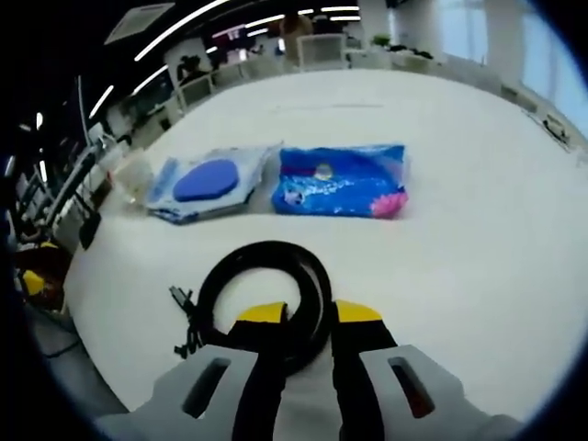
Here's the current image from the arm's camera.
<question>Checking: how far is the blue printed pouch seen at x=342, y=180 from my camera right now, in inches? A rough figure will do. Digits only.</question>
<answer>7</answer>
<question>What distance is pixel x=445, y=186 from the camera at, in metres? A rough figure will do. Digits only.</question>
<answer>0.17</answer>
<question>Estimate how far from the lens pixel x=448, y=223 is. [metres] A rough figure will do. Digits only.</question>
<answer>0.15</answer>
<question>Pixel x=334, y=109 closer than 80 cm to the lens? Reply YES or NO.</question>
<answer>YES</answer>
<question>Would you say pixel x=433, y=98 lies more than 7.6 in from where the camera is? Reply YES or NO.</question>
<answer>YES</answer>
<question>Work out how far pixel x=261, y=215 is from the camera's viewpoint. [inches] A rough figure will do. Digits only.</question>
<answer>7</answer>
